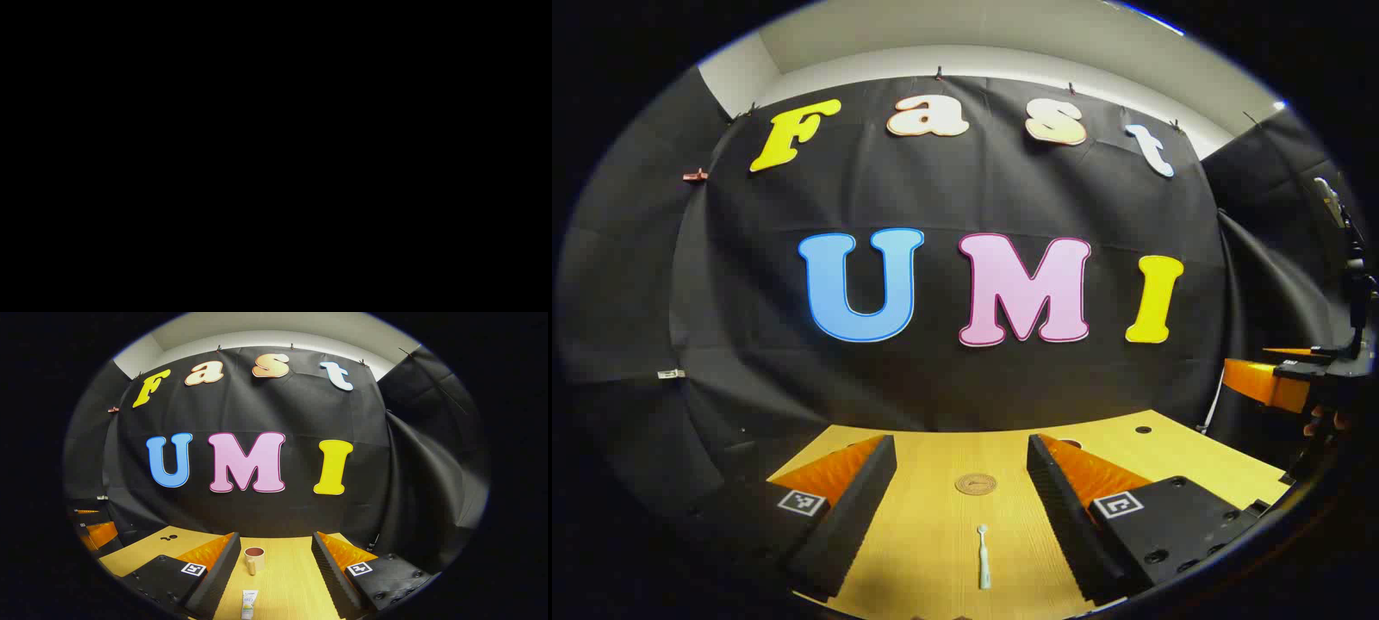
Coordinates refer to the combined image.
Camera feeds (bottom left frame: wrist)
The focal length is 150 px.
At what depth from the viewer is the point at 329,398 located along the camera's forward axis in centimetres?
64.2

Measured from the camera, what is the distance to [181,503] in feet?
2.171

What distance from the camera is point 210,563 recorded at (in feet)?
0.237

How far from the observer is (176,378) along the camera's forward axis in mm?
589

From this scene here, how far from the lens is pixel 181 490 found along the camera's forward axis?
65.2cm

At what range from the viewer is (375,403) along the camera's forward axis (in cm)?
65.2

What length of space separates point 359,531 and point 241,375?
1.229 m

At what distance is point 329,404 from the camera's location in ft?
2.113

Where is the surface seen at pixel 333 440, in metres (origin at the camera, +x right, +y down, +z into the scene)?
(0.289, -0.142, 0.649)

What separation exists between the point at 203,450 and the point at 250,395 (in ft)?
1.255

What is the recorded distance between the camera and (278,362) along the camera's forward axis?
626mm

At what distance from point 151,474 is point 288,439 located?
772 millimetres

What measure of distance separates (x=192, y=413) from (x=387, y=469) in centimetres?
115.3

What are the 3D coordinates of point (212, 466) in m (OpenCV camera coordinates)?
(-0.294, 0.005, 0.647)
